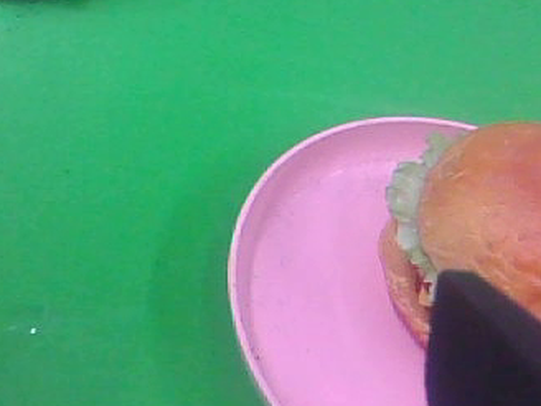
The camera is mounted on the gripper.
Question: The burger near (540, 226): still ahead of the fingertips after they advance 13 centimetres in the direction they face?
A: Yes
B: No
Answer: A

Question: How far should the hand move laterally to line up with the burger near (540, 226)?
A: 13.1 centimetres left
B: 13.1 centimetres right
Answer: B

